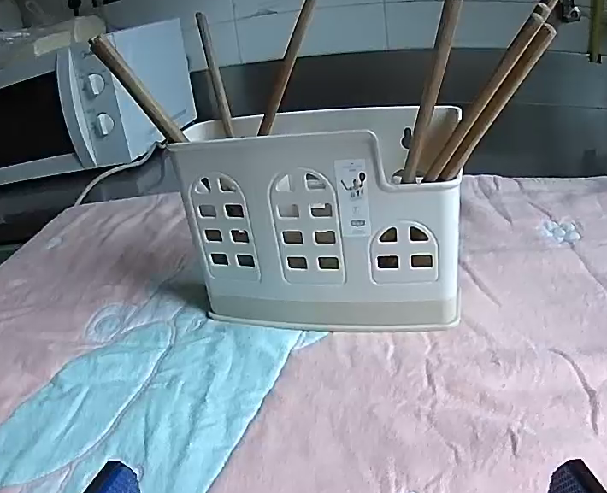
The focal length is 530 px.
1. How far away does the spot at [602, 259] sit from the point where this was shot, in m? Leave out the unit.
0.409
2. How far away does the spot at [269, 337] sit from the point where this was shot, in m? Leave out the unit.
0.374
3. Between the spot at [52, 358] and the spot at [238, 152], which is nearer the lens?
spot at [238, 152]
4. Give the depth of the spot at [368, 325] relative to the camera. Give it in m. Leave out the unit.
0.366
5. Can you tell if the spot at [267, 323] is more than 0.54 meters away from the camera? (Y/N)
N
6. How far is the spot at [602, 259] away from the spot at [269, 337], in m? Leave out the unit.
0.292
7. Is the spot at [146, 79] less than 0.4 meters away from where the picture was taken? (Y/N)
N
